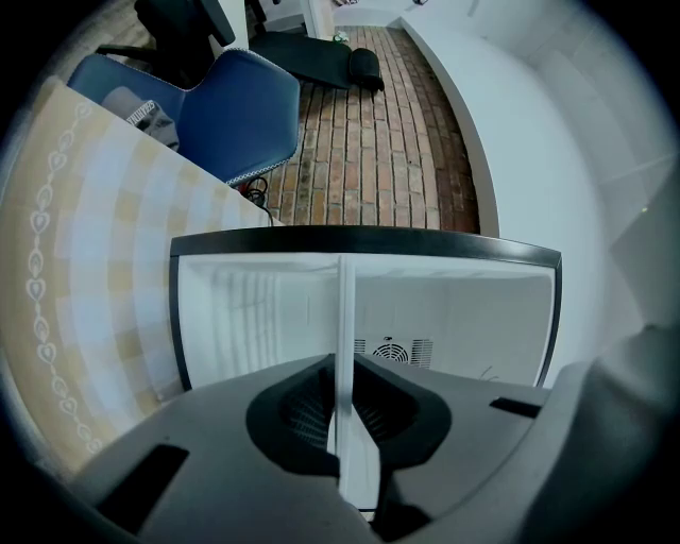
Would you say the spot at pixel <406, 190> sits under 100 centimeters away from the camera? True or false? True
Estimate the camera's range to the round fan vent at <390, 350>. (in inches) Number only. 12.5
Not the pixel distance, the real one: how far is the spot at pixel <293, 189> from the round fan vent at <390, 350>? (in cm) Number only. 61.3
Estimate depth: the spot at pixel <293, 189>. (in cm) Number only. 55.7
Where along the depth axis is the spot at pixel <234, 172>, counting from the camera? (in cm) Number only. 31.2
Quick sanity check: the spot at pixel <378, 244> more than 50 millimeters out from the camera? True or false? True
